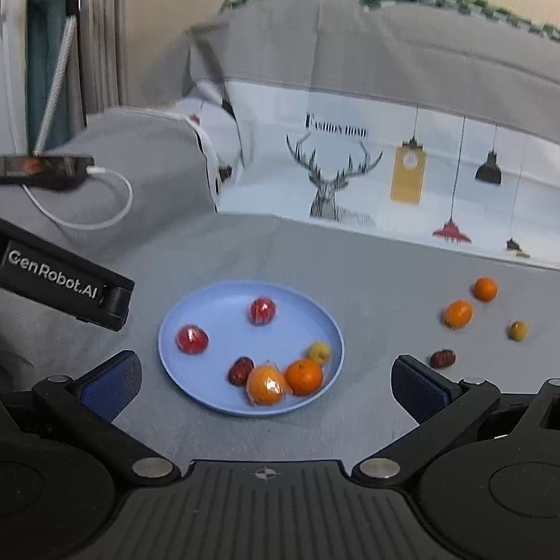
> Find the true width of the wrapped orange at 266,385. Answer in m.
0.037
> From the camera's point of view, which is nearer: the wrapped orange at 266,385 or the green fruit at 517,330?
wrapped orange
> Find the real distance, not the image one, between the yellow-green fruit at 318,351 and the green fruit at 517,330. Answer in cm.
28.9
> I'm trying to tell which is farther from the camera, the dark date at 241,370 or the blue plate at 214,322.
blue plate
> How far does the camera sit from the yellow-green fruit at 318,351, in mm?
405
